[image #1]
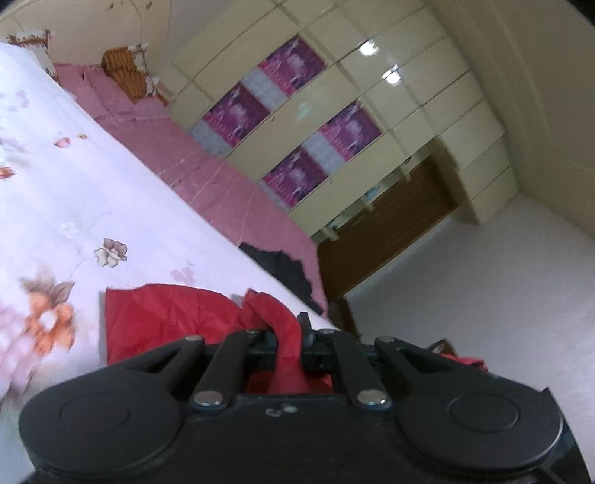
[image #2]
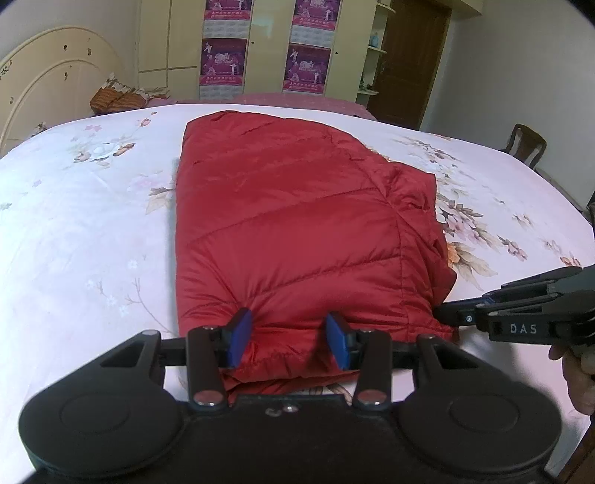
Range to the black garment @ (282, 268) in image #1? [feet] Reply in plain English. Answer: Somewhere near 3.8 ft.
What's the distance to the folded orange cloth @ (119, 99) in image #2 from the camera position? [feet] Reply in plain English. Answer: Roughly 4.1 ft from the viewpoint.
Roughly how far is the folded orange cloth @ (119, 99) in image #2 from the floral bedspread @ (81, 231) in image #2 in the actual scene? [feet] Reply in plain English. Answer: roughly 5.2 ft
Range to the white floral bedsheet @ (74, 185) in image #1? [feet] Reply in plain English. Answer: 0.8 ft or so.
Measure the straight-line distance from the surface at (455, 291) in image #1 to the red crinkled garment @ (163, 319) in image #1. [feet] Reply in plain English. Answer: roughly 9.4 ft
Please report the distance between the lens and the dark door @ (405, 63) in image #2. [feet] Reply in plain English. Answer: 7.9 ft or so.
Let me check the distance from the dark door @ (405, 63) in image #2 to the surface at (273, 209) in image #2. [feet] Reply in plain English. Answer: It's about 11.0 ft.
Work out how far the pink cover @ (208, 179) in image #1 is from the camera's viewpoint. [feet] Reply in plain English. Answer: Around 4.4 ft.
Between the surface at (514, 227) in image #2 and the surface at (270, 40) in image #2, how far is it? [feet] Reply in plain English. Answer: It comes to 7.7 ft.
